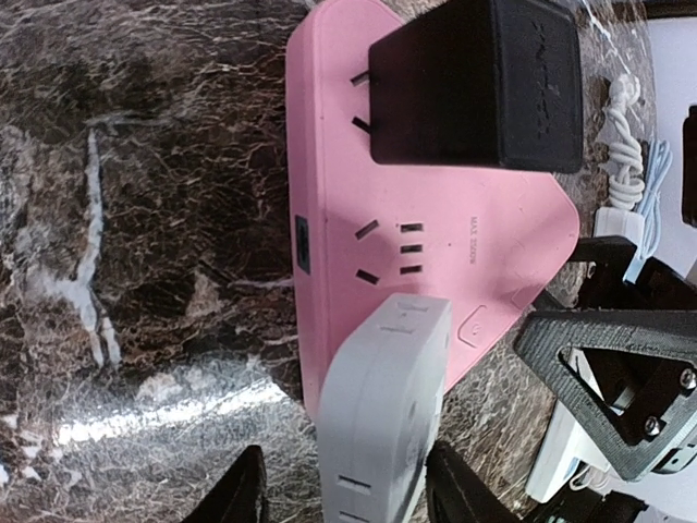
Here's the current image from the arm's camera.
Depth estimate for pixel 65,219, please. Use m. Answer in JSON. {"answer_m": 0.086}
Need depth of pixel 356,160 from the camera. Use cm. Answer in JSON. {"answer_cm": 9.5}
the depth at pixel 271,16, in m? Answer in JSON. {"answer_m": 0.104}
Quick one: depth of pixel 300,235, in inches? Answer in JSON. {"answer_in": 4.2}
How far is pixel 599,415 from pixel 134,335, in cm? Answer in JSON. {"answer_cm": 15.8}
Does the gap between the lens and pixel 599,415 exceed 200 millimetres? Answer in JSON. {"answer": false}
